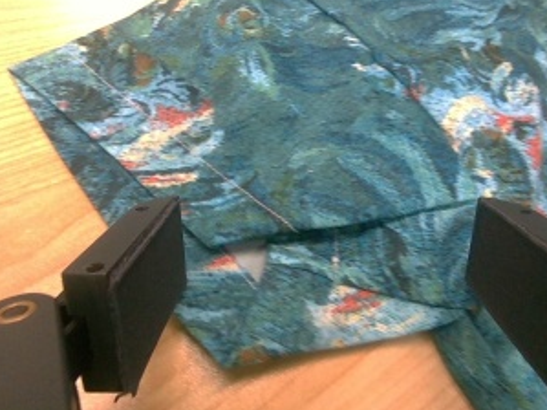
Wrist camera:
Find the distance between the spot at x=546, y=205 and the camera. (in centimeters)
13.5 centimeters
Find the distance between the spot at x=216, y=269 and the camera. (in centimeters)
11.7 centimeters
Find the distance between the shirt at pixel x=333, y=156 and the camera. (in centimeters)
13.5 centimeters
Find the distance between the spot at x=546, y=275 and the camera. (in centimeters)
6.9 centimeters
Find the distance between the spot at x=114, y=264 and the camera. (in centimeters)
6.7 centimeters
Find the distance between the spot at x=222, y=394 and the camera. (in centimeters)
10.1 centimeters
